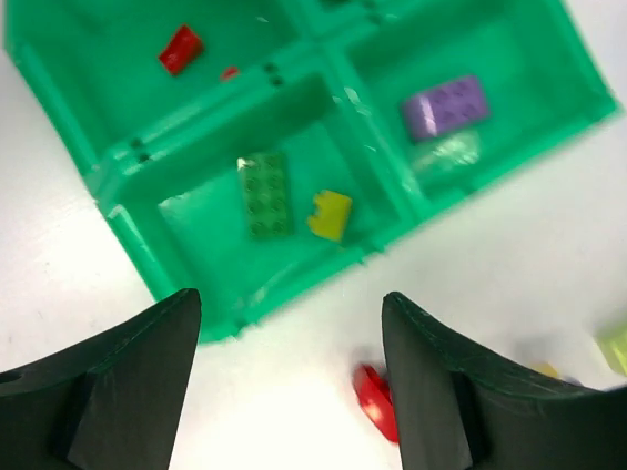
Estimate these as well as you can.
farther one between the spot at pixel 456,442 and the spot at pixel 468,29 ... spot at pixel 468,29
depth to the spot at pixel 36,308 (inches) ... 12.9
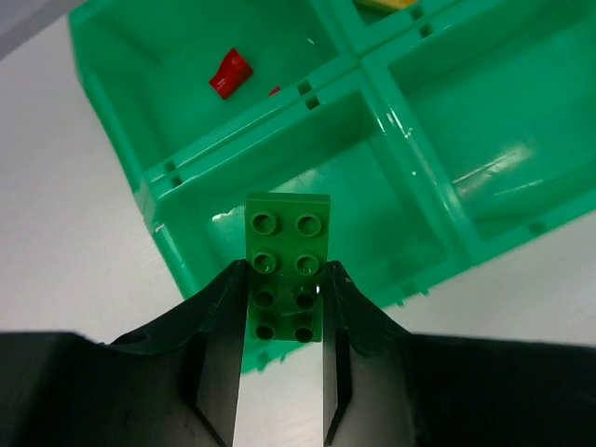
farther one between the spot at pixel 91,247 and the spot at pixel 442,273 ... spot at pixel 91,247
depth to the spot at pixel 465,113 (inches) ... 9.9
